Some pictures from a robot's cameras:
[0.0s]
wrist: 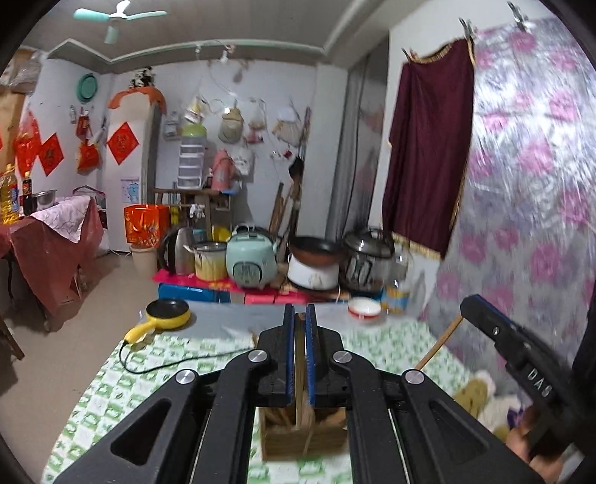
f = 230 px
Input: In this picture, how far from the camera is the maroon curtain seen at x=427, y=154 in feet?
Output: Approximately 2.8 feet
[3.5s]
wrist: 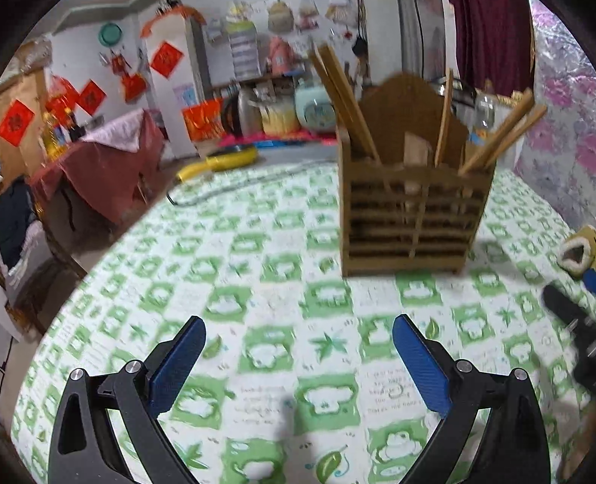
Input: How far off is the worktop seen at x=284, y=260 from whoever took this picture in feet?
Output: Approximately 0.8 feet
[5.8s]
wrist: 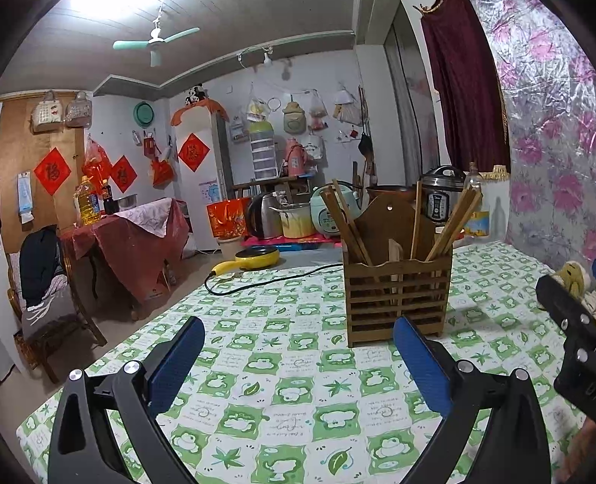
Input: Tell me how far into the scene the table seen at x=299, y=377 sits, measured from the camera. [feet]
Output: Approximately 0.8 feet
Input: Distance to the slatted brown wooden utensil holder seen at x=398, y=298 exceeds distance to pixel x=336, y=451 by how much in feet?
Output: Approximately 0.4 feet
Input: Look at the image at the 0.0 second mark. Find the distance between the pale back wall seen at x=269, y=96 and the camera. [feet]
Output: Approximately 6.8 feet
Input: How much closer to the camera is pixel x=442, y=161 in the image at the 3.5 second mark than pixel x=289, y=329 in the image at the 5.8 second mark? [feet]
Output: 0.5 feet
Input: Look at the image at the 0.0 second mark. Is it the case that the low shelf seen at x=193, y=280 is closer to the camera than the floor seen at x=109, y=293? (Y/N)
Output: Y
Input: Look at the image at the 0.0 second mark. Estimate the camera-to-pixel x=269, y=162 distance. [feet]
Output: Approximately 7.5 feet
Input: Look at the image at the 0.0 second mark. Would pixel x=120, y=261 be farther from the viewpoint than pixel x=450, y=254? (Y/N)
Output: Y
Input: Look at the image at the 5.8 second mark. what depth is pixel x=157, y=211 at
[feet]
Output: Approximately 5.0 feet
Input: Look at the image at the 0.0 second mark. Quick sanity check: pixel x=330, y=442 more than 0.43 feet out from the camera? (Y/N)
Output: Y
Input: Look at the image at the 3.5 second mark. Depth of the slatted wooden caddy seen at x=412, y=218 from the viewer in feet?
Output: Approximately 0.6 feet
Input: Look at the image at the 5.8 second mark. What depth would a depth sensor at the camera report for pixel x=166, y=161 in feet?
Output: Approximately 8.3 feet
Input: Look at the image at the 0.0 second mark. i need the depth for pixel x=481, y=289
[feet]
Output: Approximately 1.8 feet
